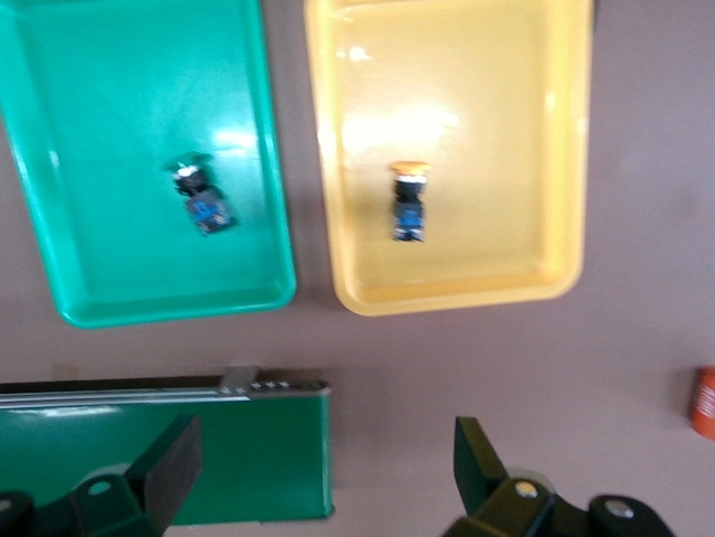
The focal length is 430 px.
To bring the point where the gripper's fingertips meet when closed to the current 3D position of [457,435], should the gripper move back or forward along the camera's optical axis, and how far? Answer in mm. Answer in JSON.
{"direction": "back", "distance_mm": 23}

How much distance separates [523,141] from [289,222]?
10.31 inches

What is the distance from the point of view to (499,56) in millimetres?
434

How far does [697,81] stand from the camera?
0.449 meters

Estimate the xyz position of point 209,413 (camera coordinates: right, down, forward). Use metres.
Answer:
(-0.154, 0.145, 0.438)

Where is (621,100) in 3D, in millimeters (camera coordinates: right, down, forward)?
(274, -179, 450)

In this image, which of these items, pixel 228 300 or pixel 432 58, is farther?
pixel 228 300

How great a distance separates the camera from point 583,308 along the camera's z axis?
503 millimetres

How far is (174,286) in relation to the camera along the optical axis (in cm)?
47.5

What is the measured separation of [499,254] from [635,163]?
0.174 metres

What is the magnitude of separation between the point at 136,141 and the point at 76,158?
0.065 meters

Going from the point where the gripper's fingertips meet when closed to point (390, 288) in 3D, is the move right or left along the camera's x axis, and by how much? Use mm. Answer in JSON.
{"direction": "right", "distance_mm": 44}

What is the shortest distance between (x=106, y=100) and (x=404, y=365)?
42.3 centimetres

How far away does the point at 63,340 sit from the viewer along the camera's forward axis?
483 mm

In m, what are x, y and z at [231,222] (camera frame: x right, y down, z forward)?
(-0.137, -0.051, 0.461)

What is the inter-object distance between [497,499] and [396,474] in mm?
488

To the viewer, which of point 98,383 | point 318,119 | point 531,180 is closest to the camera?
point 318,119

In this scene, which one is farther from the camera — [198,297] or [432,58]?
[198,297]

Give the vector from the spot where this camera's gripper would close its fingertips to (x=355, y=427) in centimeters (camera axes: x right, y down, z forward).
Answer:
(0.5, 13.2, 36.2)

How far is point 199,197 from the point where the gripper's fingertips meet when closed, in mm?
322

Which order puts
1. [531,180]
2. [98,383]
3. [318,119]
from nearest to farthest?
1. [318,119]
2. [531,180]
3. [98,383]

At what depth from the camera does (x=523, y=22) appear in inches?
16.83

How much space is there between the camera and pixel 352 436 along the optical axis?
0.528 meters

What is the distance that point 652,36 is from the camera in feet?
1.434

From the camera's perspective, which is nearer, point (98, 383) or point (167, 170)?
point (167, 170)

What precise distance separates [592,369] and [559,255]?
159mm

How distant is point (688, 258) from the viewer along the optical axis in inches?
19.51
